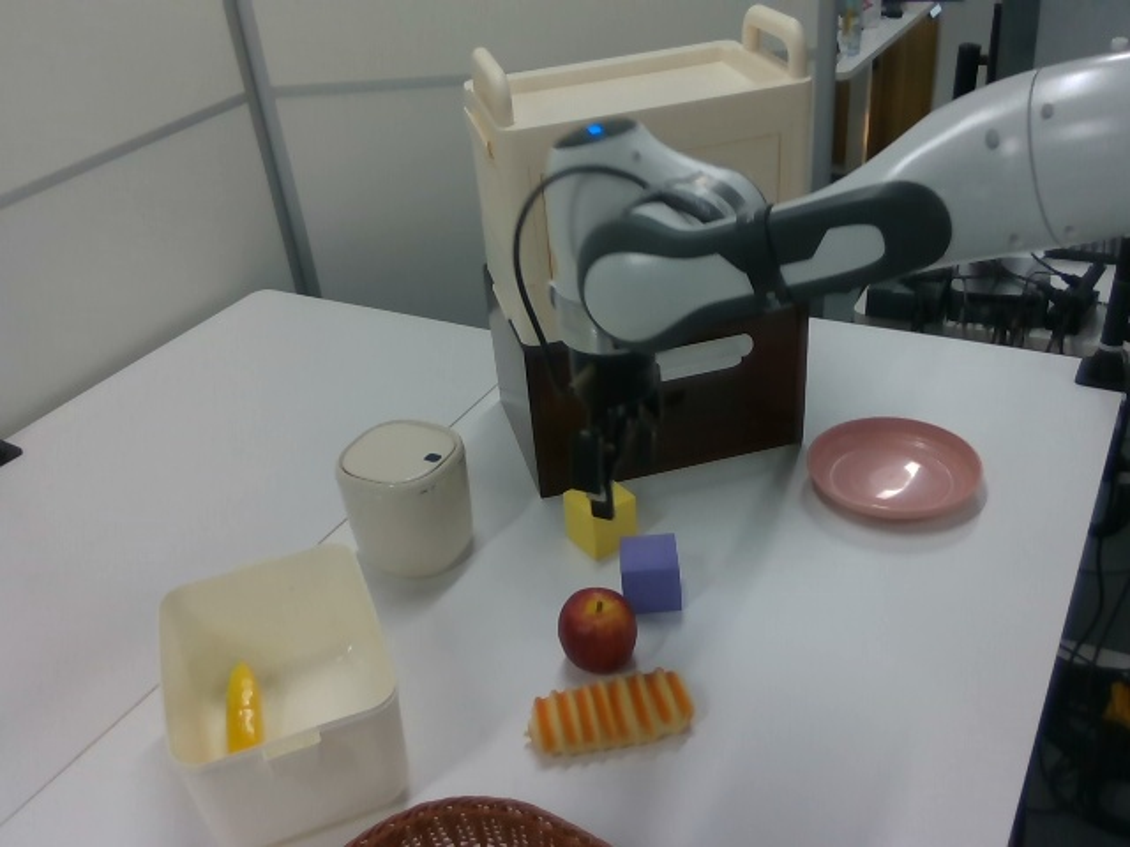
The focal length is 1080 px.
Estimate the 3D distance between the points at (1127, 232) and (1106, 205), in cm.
3.3
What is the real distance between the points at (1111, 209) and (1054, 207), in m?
0.030
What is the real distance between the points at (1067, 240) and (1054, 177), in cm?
5.1
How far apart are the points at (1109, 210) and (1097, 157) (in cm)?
3.4
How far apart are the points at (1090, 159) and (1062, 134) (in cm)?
2.1
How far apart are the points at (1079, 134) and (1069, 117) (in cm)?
1.2
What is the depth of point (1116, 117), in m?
0.594
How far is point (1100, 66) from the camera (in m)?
0.612
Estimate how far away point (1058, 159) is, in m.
0.613
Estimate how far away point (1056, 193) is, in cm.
62.1
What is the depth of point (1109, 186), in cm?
60.6
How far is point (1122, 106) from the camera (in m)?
0.594
